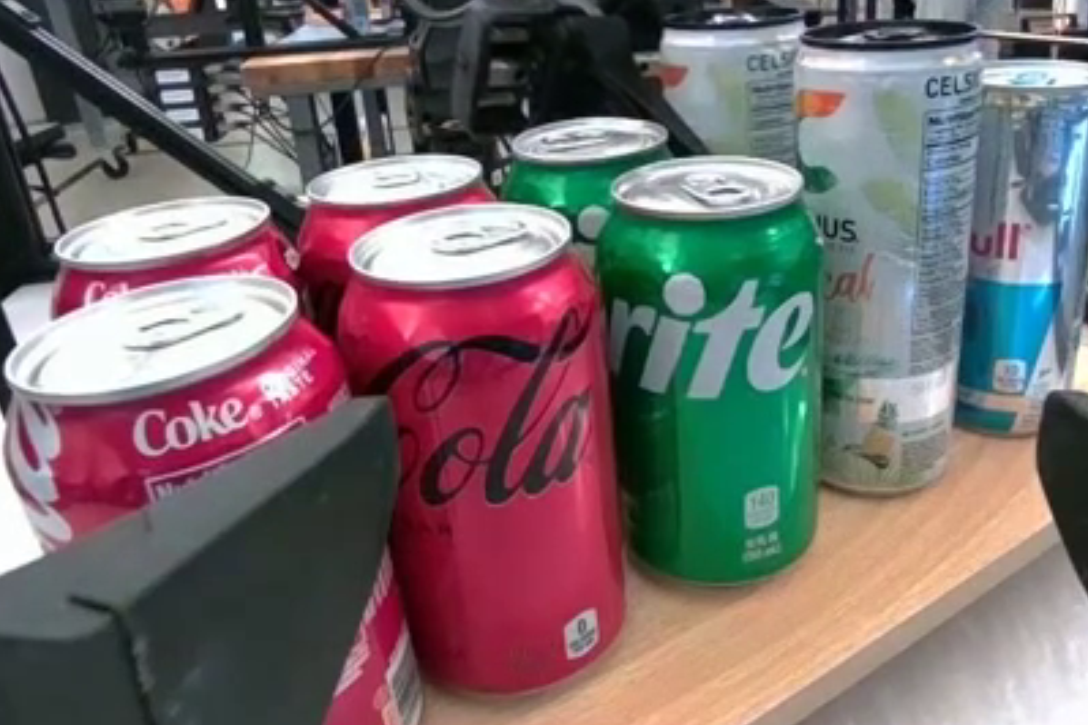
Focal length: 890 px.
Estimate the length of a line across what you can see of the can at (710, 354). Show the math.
Real span ≈ 13.0 cm
Edges: (710, 159), (710, 581)
Span in the image = 581 − 159 = 422 px
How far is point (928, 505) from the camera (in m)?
0.308
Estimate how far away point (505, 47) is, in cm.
34.6
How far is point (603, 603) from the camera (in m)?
0.249
